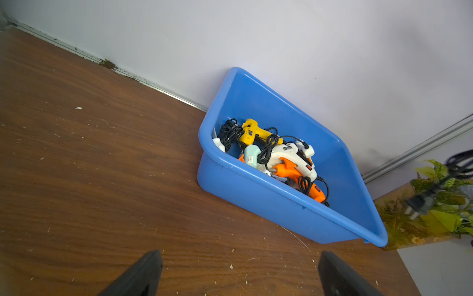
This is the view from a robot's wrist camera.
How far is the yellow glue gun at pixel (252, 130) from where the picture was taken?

406 mm

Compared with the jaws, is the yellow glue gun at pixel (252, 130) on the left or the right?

right

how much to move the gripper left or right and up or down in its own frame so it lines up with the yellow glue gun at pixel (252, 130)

right: 38 mm, down: 37 mm

